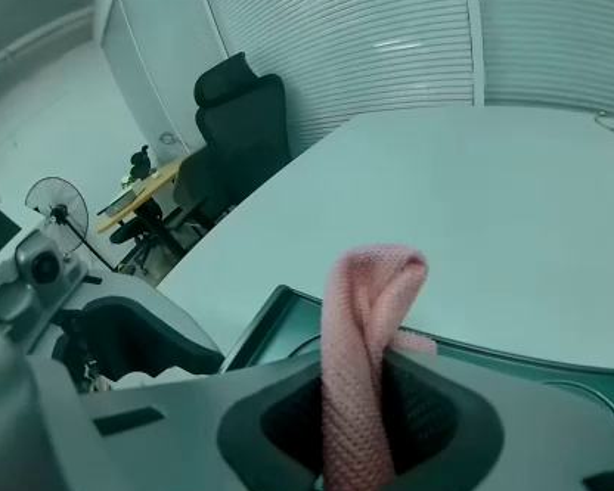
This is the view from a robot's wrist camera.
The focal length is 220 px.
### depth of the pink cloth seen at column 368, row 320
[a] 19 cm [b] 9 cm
[b] 9 cm

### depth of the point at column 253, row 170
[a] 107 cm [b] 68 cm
[a] 107 cm

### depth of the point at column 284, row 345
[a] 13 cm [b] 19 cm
[a] 13 cm

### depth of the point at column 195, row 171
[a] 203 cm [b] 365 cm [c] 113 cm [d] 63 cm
[c] 113 cm

